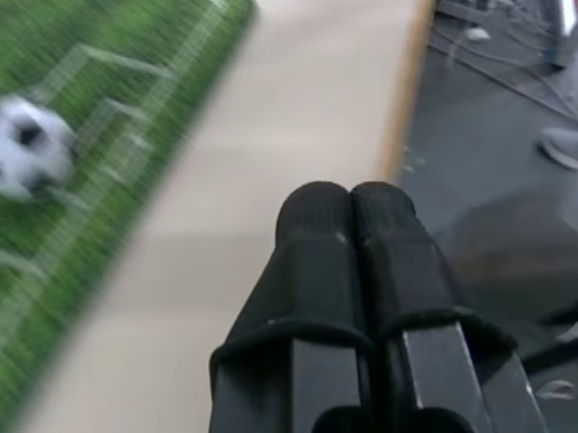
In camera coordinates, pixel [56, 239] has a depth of 15 cm.
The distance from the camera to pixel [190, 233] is 16 cm.
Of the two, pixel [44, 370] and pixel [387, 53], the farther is pixel [387, 53].
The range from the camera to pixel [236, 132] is 18 cm.
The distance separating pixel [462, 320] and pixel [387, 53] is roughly 16 cm.
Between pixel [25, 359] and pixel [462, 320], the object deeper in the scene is pixel [25, 359].
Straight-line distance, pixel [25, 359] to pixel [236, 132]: 9 cm.
